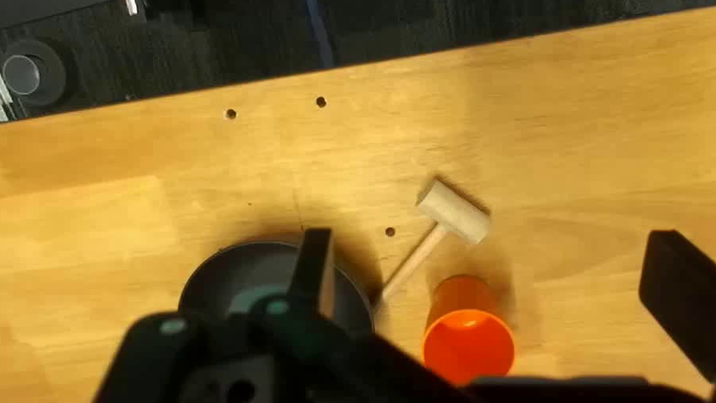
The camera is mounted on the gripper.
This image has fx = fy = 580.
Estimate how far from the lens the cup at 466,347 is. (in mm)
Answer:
528 mm
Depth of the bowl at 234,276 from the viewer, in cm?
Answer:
55.1 cm
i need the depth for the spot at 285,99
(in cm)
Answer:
50.5 cm
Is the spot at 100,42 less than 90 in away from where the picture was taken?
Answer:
yes
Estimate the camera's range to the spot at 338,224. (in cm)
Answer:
53.6 cm
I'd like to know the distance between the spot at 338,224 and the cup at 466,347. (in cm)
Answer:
16.2 cm
